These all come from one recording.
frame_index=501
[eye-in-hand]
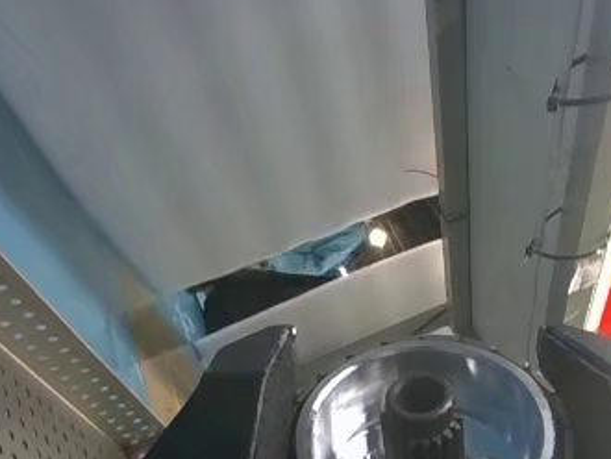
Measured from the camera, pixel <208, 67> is 75 cm away.
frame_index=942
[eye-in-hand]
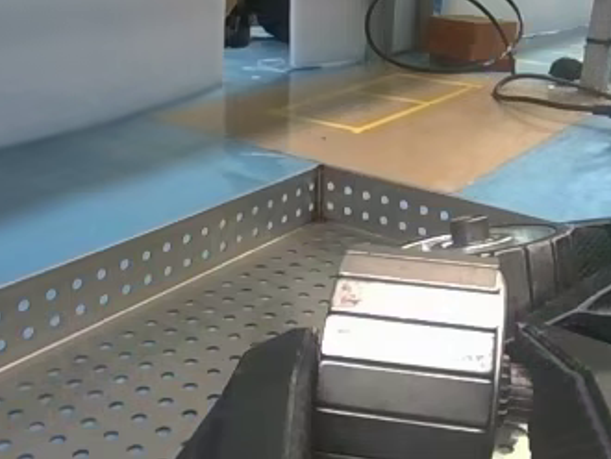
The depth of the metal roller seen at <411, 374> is 8 cm.
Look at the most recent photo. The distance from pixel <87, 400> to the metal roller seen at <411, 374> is 26 cm.
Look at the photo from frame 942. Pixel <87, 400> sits 31 cm from the camera.
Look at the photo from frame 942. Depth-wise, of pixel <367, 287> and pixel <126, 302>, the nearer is pixel <367, 287>.
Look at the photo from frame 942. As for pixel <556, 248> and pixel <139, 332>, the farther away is pixel <139, 332>.
